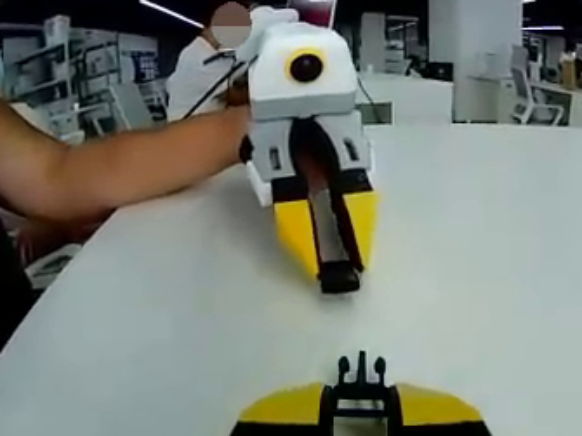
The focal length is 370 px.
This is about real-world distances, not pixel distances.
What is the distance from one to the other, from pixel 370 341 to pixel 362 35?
20.598 ft

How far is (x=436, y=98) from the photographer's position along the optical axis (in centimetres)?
200.7

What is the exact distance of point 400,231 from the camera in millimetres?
252

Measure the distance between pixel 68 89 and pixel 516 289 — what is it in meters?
6.05

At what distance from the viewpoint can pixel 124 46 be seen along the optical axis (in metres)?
5.44

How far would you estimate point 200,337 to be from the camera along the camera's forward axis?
0.546 feet

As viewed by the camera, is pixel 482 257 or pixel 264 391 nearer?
pixel 264 391

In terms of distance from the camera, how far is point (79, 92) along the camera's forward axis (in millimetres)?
4765

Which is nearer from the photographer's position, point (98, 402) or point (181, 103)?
point (98, 402)

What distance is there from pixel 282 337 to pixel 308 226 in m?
0.07

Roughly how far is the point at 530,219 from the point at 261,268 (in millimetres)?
218

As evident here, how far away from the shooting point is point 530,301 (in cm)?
16.1

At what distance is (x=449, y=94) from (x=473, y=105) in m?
2.81

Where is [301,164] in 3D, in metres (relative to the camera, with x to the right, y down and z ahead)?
(0.008, -0.042, 0.280)

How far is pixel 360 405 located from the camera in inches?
4.63

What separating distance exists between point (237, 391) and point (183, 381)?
2.5cm

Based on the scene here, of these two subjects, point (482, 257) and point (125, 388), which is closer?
point (125, 388)

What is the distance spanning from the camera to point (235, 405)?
12.7cm

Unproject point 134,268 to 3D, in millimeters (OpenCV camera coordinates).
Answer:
(-109, 33, 233)

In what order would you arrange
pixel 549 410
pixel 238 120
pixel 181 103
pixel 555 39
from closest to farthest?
pixel 549 410 < pixel 238 120 < pixel 181 103 < pixel 555 39

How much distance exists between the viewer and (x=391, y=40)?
17.673 ft

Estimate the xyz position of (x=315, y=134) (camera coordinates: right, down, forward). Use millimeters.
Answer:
(17, -63, 271)

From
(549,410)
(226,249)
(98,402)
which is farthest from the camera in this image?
(226,249)
